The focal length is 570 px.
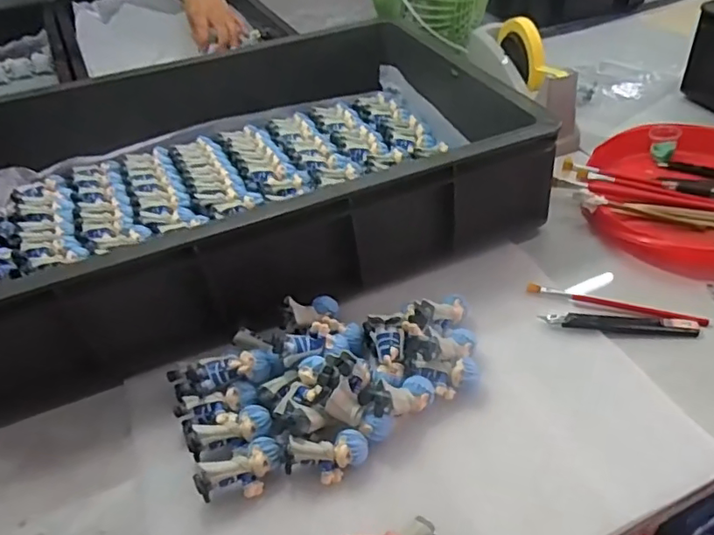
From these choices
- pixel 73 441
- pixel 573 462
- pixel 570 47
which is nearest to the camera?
pixel 573 462

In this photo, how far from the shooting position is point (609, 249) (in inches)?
23.11

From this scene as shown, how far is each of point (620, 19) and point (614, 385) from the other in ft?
3.093

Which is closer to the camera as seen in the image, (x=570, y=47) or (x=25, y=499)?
(x=25, y=499)

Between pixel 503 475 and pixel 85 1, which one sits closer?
pixel 503 475

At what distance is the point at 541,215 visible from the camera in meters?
0.610

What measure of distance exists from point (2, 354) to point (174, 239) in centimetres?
17.0

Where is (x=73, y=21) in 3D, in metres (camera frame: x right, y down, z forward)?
(-0.483, -0.418, 1.101)

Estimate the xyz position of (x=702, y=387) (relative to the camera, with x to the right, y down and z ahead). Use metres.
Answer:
(0.288, 0.100, 0.436)

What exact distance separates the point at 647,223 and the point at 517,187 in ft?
0.509

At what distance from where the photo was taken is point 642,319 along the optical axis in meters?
0.499

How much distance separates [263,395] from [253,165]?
35.5cm

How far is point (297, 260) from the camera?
1.722 ft

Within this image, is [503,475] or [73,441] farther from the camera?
[73,441]

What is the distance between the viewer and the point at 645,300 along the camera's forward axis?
20.41 inches

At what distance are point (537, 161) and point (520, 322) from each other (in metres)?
0.170

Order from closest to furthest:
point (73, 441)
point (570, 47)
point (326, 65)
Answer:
point (73, 441) → point (326, 65) → point (570, 47)

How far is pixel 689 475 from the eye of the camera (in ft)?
1.203

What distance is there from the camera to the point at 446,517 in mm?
386

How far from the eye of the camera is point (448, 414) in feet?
1.468

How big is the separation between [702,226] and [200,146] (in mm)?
622

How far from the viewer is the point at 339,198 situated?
50.2 cm

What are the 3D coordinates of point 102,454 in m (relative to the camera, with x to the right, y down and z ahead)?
(-0.201, 0.151, 0.462)
